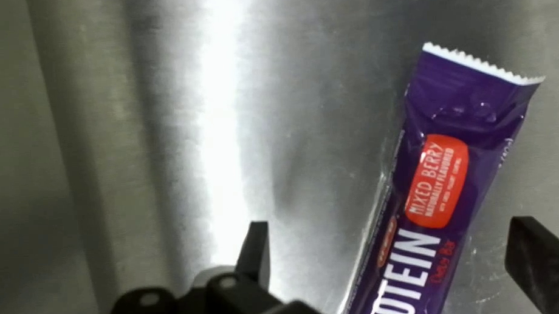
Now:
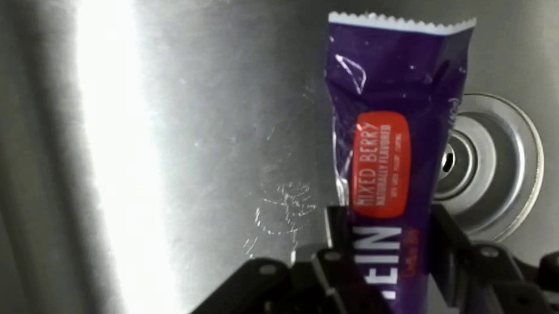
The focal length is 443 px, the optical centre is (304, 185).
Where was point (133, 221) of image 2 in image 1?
hidden
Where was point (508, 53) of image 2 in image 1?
out of view
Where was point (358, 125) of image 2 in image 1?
moved
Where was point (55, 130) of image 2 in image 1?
[164, 154]
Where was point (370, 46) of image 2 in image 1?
moved
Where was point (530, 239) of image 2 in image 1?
out of view
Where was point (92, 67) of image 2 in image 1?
[218, 66]
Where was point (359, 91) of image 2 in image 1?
moved
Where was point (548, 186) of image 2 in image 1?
out of view
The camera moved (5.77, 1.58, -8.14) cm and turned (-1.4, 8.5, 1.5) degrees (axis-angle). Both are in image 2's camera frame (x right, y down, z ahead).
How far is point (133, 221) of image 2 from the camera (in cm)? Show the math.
Match in image 1: hidden, so can't triangulate
Estimated depth ≈ 27.4 cm
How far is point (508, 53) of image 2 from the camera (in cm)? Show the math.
Match in image 1: out of view, so can't triangulate
Estimated depth ≈ 29.2 cm
